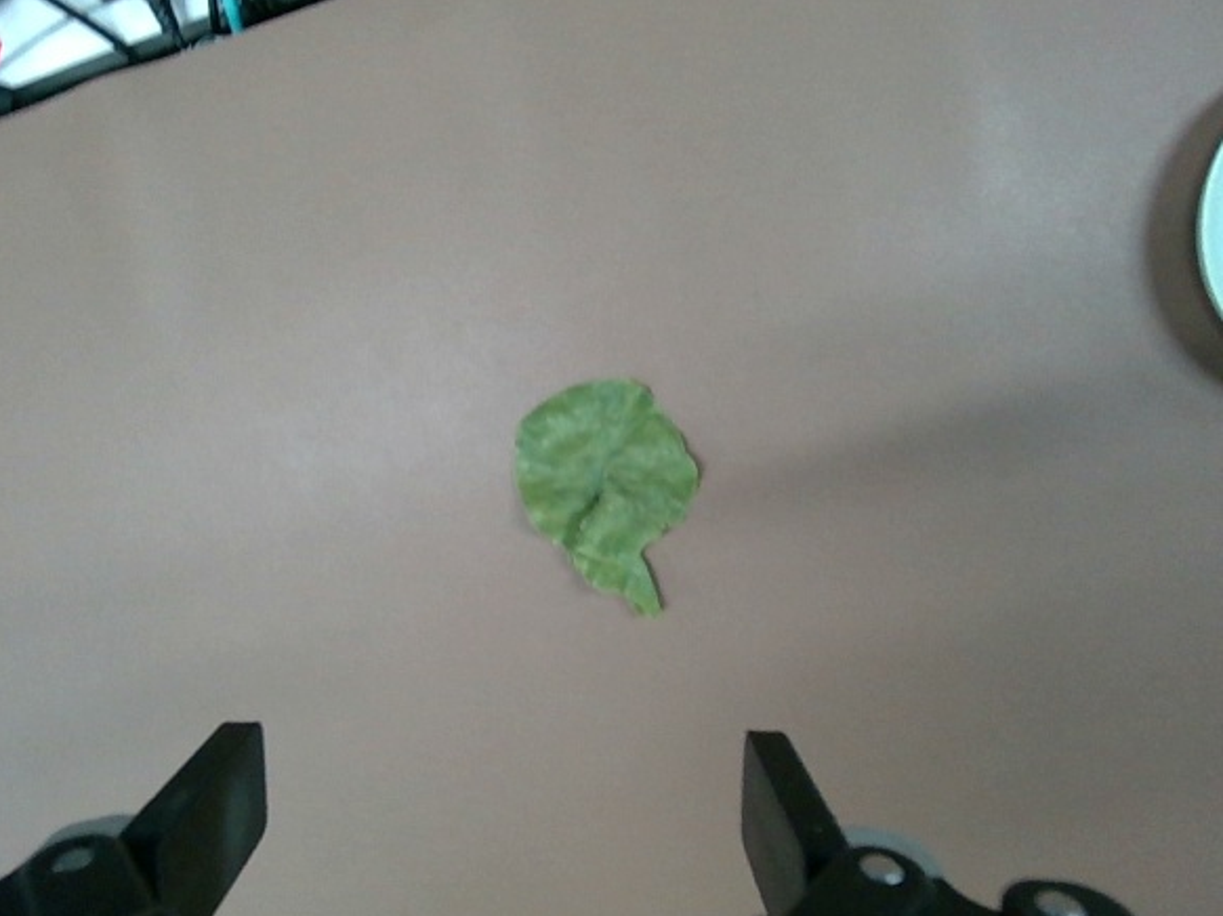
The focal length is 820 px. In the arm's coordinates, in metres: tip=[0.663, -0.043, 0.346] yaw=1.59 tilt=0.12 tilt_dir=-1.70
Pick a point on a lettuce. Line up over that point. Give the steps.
Lettuce: pixel (604, 486)
Going straight down, the gripper lands at: (606, 525)
Gap right in the picture ≈ -0.002 m
Gap up in the picture ≈ 0.024 m
Picture right, in the arm's axes = (cos(yaw), sin(yaw)) = (cos(1.59), sin(1.59)) = (-0.019, 1.000)
Picture up, in the arm's axes = (-sin(yaw), cos(yaw)) = (-1.000, -0.019)
Move = gap right × picture right + gap up × picture up = -0.002 × (-0.019, 1.000) + 0.024 × (-1.000, -0.019) = (-0.024, -0.002) m
New position = tip + move = (0.663, -0.043) + (-0.024, -0.002) = (0.639, -0.045) m
Length of the move = √((-0.024)² + (-0.002)²) = 0.024 m
Already lined up (within 0.02 m)? 0.024 ≥ 0.02, so no
